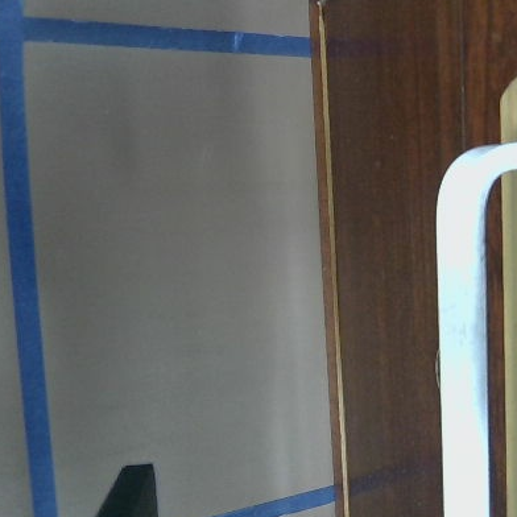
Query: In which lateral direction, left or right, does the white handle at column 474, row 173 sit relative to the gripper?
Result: right
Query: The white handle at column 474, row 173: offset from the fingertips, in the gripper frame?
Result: right 3.8 cm, up 7.9 cm, forward 1.7 cm
